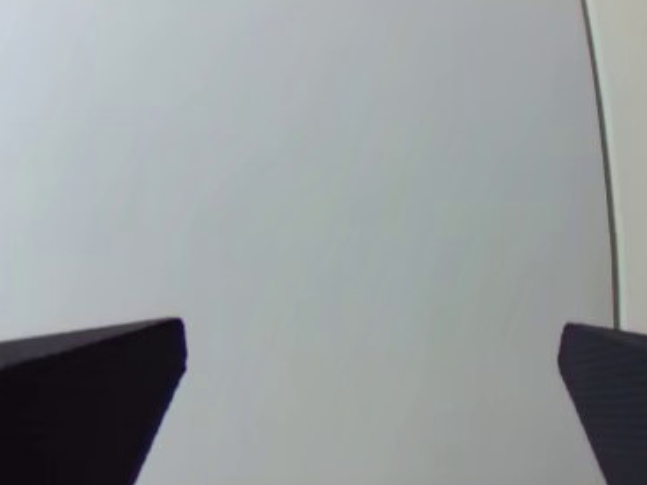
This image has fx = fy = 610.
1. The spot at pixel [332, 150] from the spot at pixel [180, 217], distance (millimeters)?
~176 mm
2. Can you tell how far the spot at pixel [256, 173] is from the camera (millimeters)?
~626 mm
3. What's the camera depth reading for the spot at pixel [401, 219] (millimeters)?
~657 mm
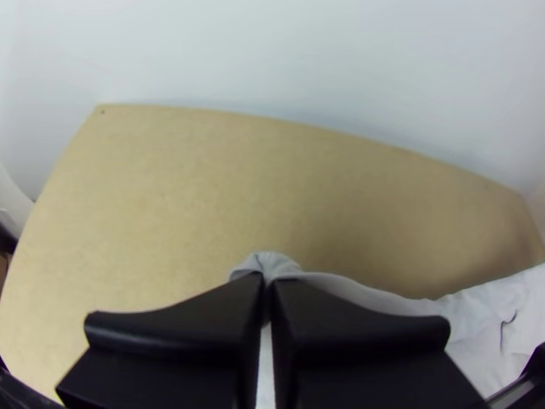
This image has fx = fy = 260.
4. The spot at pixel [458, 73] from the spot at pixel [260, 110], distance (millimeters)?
~402 mm
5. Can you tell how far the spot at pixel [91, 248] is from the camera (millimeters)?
~236 mm
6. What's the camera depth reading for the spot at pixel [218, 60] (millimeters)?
~360 mm
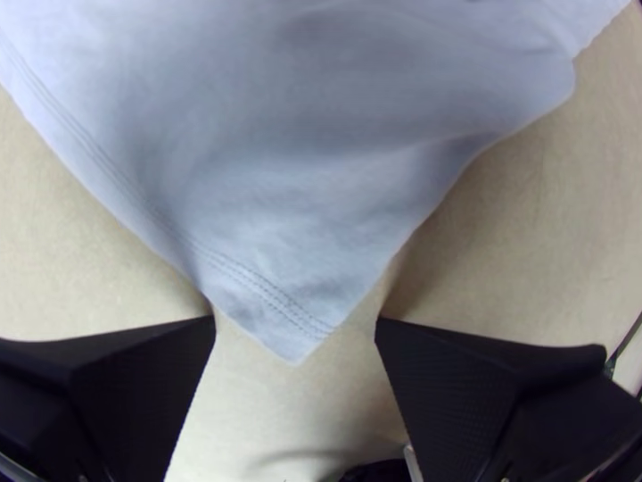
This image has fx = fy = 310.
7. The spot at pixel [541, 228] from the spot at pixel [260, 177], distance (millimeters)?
~123 mm
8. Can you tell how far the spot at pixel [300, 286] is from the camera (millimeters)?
~107 mm
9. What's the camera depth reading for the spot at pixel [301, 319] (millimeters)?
~114 mm
